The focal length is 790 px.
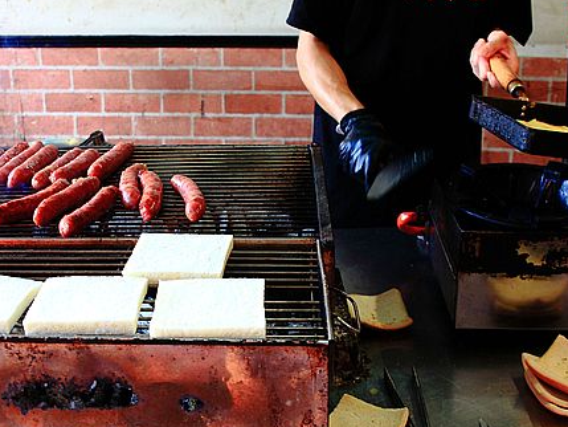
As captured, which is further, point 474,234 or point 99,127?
point 99,127

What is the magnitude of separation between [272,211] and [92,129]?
2.56m

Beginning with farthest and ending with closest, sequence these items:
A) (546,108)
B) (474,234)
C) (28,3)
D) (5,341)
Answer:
1. (28,3)
2. (546,108)
3. (474,234)
4. (5,341)

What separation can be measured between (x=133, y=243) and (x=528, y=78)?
2.93 metres

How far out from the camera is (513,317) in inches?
80.5

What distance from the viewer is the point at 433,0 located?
278 cm

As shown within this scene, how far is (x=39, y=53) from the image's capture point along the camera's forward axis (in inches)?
166

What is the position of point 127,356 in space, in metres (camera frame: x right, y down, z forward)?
(-0.26, 0.24, 1.34)

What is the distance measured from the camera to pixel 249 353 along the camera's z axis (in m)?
1.32

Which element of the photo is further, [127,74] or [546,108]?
[127,74]

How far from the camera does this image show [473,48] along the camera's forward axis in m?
2.67

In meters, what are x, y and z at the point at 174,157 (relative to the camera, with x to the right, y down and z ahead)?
(-0.35, -0.18, 2.55)

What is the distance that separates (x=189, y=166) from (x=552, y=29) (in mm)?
2497

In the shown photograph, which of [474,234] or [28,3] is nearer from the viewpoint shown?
[474,234]

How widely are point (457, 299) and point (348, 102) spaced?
0.80 metres

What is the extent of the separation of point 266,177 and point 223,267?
0.69m

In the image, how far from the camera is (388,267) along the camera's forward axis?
97.2 inches

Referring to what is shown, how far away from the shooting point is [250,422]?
1355mm

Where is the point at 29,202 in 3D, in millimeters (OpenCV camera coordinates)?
(-646, -28, 2016)

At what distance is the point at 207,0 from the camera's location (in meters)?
4.13

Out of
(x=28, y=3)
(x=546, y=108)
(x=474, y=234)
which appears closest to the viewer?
(x=474, y=234)

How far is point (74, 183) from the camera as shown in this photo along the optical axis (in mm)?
2118

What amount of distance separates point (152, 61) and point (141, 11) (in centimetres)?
26
